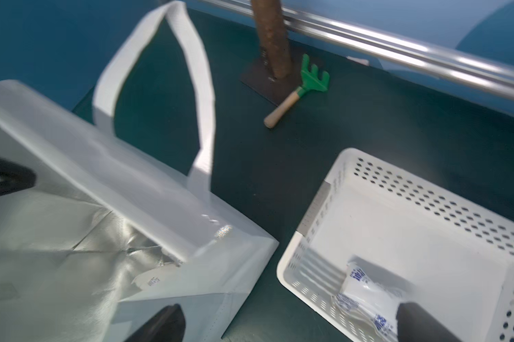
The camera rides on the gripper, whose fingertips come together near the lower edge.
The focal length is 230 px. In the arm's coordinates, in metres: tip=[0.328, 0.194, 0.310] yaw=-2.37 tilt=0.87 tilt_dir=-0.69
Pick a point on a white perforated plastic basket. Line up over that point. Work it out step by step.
White perforated plastic basket: pixel (455, 216)
Where the gripper would land: (310, 307)
Gap right in the picture ≈ 0.218 m
Gap up in the picture ≈ 0.118 m
Picture right, in the arm's axes = (cos(yaw), sin(yaw)) = (cos(-2.37), sin(-2.37)) = (-0.717, -0.697)
Picture up, in the arm's axes = (-sin(yaw), cos(yaw)) = (0.697, -0.717)
Move = gap right × picture right + gap up × picture up = 0.218 × (-0.717, -0.697) + 0.118 × (0.697, -0.717) = (-0.074, -0.237) m
New position = tip + move = (0.328, 0.194) + (-0.074, -0.237) = (0.254, -0.043) m
Length of the move = √((-0.074)² + (-0.237)²) = 0.248 m
Already lined up (within 0.02 m)? 0.248 ≥ 0.02, so no
